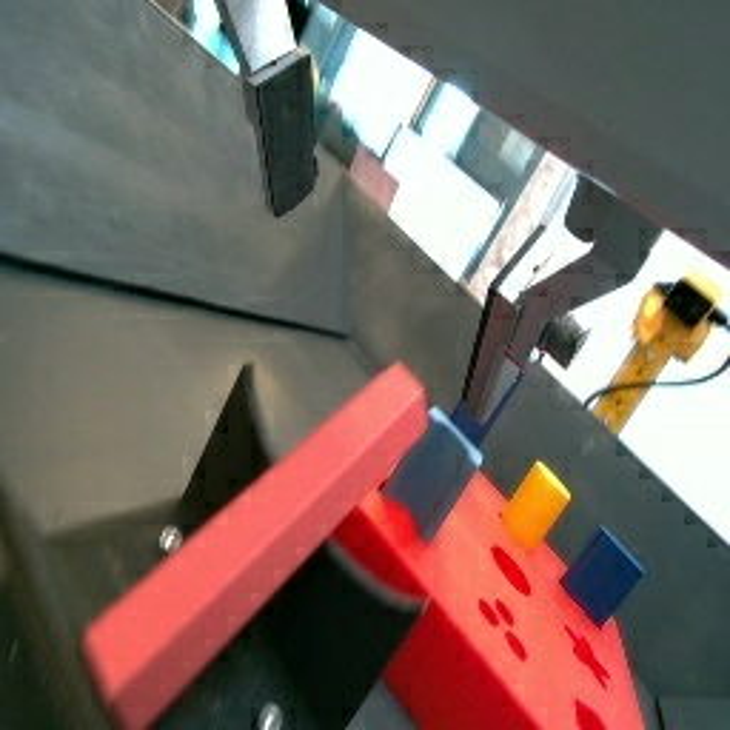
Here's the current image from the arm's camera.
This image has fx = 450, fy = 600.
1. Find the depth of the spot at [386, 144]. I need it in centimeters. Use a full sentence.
The distance between the lens and the spot at [386, 144] is 202.8 centimetres.
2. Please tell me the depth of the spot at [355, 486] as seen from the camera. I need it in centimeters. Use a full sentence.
The spot at [355, 486] appears at a camera distance of 19.0 centimetres.
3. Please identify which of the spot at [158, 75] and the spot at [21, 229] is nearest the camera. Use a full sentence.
Weighing the spot at [158, 75] against the spot at [21, 229] for camera distance, the nearer is the spot at [21, 229].
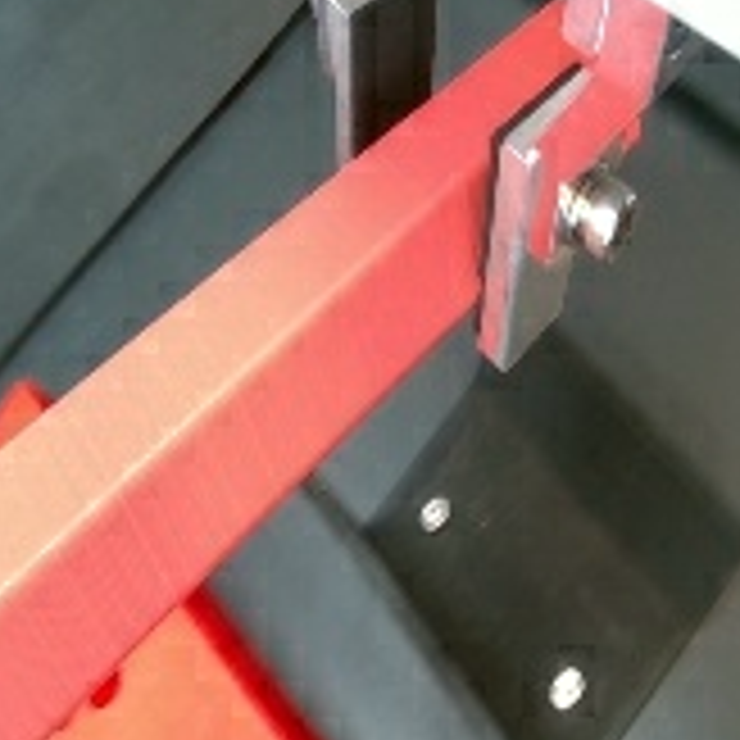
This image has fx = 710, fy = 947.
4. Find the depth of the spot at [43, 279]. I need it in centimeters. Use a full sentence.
The distance between the lens and the spot at [43, 279] is 40.7 centimetres.
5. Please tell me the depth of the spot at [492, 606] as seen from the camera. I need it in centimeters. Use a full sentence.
The spot at [492, 606] appears at a camera distance of 28.9 centimetres.
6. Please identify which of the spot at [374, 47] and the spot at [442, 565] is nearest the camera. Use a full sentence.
Weighing the spot at [374, 47] against the spot at [442, 565] for camera distance, the nearer is the spot at [374, 47].
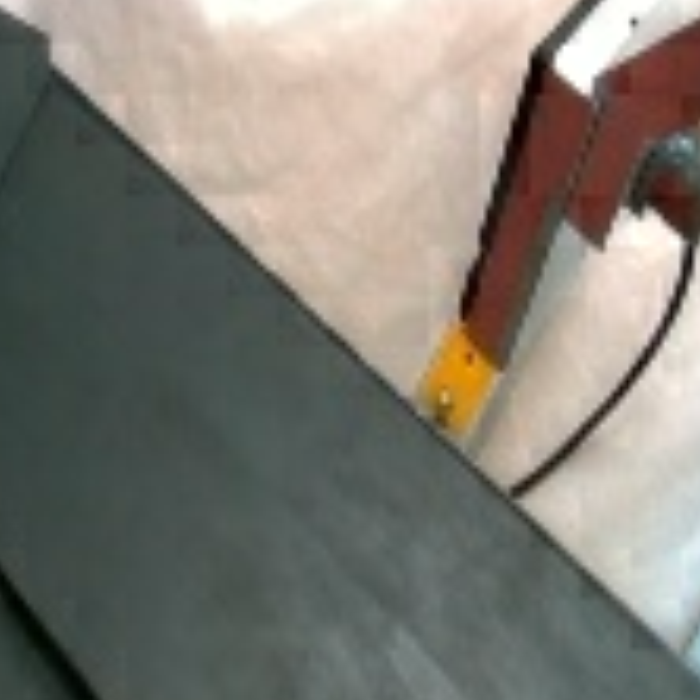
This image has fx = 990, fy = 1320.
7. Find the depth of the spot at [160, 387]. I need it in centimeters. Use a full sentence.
The distance between the lens and the spot at [160, 387] is 52.5 centimetres.
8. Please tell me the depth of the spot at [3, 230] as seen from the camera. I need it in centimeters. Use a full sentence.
The spot at [3, 230] appears at a camera distance of 56.6 centimetres.
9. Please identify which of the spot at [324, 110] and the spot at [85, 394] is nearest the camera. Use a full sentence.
Weighing the spot at [324, 110] against the spot at [85, 394] for camera distance, the nearer is the spot at [85, 394].
